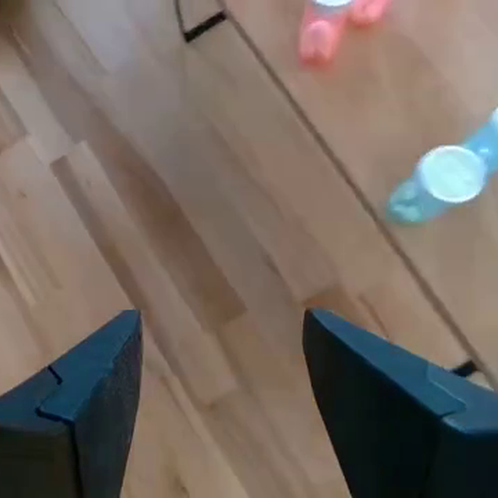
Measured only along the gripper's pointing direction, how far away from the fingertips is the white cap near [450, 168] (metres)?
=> 0.105 m.
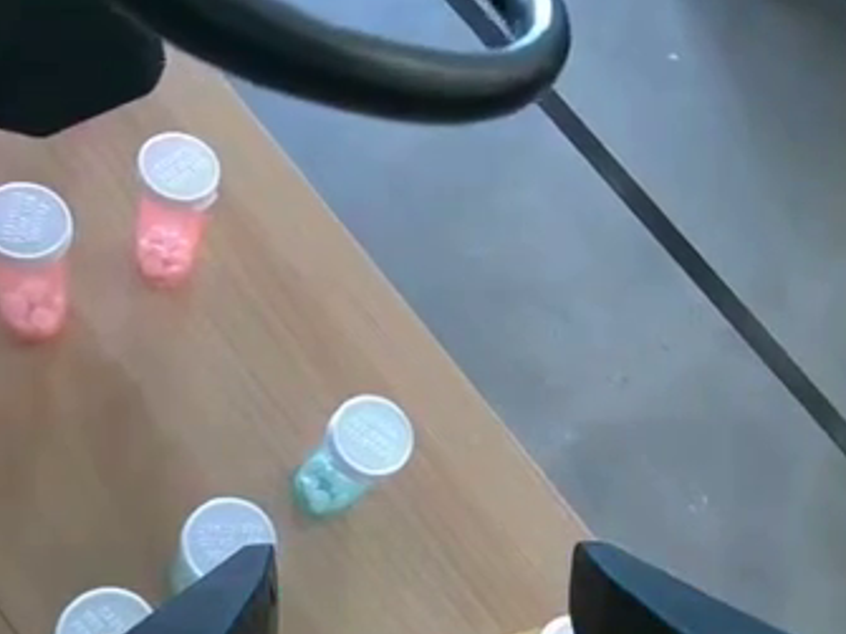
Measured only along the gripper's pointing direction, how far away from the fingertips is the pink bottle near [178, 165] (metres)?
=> 0.185 m.
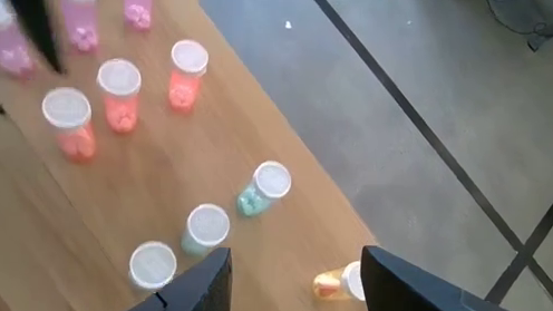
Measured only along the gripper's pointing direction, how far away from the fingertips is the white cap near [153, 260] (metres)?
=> 0.088 m.
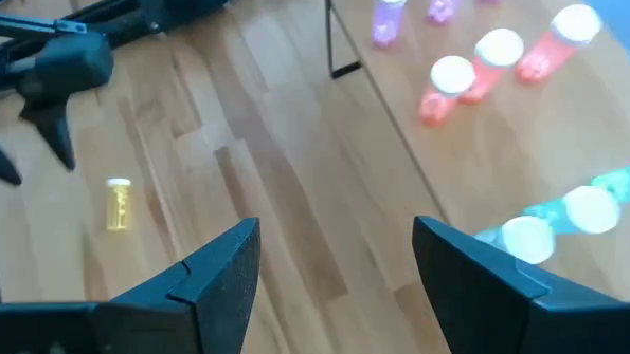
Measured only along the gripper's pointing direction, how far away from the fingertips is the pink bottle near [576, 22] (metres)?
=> 0.151 m.
